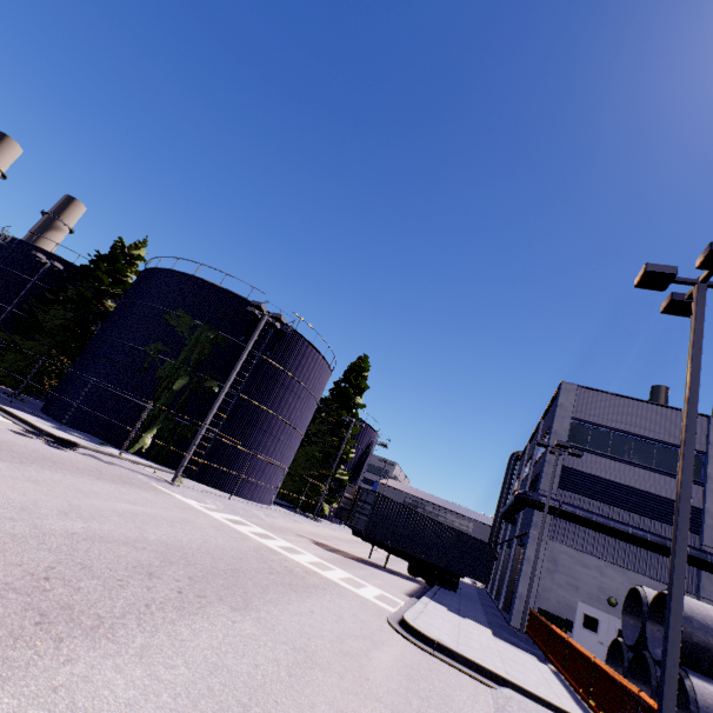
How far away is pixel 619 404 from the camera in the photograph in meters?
24.3

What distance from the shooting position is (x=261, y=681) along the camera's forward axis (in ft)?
15.9

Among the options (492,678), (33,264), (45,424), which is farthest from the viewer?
(33,264)

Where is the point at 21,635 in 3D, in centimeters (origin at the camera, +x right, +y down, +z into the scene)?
(-340, 284, 376)

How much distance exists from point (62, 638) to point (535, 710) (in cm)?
940

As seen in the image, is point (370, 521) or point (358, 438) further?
point (358, 438)

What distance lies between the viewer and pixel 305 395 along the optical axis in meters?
30.1

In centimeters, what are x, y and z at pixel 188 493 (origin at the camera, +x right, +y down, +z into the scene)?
(-786, 643, 1746)

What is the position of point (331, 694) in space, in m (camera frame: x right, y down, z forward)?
(-0.36, 4.79, 5.27)

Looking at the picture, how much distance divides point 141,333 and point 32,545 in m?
21.8

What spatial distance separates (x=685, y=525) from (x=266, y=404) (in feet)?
76.9

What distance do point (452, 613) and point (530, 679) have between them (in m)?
5.55

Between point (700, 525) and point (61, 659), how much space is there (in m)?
28.1

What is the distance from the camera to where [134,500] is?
38.8ft

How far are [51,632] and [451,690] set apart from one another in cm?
726

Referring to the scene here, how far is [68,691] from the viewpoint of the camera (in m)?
3.34

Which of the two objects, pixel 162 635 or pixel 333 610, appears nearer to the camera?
pixel 162 635

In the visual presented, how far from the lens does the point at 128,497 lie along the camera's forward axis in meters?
11.9

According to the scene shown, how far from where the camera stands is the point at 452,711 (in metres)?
6.50

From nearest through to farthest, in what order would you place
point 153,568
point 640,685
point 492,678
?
point 153,568, point 492,678, point 640,685

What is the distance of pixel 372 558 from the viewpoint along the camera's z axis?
25454 millimetres

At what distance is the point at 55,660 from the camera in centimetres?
363

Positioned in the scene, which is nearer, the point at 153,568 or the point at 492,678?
the point at 153,568
